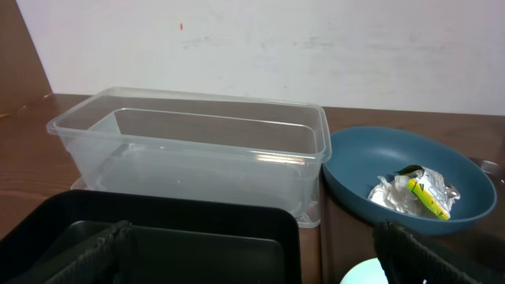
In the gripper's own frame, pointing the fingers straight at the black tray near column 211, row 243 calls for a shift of 1.9 in to the left and 6.0 in down.
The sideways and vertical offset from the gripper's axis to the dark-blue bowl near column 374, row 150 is 7.7 in to the right and 4.8 in down.
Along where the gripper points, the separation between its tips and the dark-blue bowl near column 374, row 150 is 11.8 in.
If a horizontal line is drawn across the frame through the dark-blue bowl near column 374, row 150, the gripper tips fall below it.
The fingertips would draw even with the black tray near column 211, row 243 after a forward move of 5.2 in.
